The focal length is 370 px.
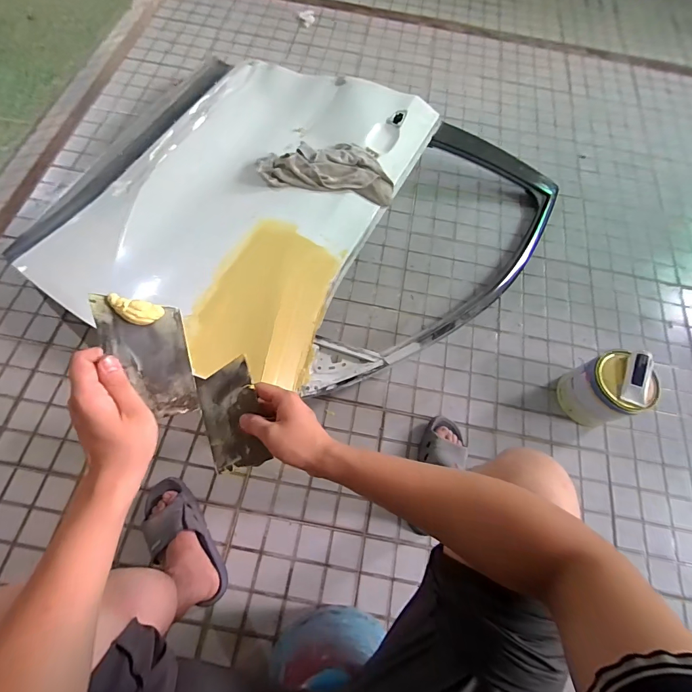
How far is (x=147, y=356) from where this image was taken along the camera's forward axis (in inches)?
15.12

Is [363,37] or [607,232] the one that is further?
[363,37]

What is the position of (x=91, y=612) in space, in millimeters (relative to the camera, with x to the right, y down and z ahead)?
(-228, 240, 331)

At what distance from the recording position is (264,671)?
2.483ft

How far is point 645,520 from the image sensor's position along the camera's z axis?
1004 mm

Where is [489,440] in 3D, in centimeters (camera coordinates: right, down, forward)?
(39.9, 26.3, 101.6)

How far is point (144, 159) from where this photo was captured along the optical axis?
122.3 centimetres

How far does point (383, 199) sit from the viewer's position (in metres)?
1.070

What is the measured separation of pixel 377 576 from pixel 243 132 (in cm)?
133.5

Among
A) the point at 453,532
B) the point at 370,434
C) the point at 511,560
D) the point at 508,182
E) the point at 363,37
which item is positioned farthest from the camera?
the point at 363,37

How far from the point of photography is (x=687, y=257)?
135.7 centimetres

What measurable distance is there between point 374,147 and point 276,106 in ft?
1.242

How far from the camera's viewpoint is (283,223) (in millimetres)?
945

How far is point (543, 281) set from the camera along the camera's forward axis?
124.5 cm

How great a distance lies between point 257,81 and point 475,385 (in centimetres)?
128.2

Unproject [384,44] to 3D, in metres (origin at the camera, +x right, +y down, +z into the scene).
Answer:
(0.168, -1.309, 1.629)

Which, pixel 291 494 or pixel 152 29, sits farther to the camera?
pixel 152 29

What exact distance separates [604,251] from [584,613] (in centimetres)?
137.6

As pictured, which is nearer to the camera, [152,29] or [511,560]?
[511,560]

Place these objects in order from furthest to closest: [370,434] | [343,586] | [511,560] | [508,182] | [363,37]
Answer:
[363,37]
[508,182]
[370,434]
[343,586]
[511,560]

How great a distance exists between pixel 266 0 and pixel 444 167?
1318 mm

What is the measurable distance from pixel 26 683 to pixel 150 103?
1639mm

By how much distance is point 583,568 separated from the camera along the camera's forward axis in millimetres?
309
